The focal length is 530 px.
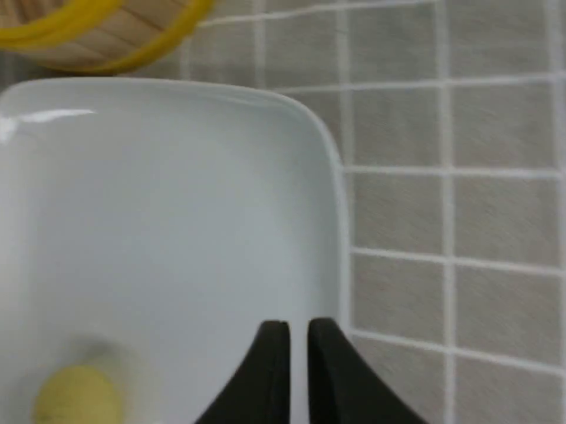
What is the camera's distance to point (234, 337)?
296mm

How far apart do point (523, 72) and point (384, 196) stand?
0.09 meters

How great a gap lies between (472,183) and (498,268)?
42 millimetres

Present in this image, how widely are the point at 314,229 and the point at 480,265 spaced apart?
83 mm

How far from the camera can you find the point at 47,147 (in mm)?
348

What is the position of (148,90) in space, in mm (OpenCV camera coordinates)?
(-78, -70, 311)

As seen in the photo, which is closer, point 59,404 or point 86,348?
point 59,404

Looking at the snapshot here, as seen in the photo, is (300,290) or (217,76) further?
(217,76)

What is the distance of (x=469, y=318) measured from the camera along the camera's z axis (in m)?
0.26

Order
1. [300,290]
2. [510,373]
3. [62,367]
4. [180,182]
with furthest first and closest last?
[62,367], [180,182], [300,290], [510,373]

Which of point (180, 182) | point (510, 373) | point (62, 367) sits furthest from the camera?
point (62, 367)

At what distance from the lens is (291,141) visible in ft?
0.90

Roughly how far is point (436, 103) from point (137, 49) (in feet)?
0.57

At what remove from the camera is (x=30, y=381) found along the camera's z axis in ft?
1.17

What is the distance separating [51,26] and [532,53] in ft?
0.78

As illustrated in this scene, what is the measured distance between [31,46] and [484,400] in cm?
29.6

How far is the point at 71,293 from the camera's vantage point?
345 mm

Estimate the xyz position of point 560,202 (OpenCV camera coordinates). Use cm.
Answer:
(12.5, -0.4, 24.4)

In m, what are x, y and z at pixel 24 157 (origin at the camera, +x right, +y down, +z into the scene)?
(-0.170, -0.036, 0.352)

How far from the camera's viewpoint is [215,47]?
12.46 inches

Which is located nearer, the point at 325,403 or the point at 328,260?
the point at 325,403

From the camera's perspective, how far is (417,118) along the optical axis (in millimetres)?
271

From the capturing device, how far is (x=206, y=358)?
30.3 centimetres
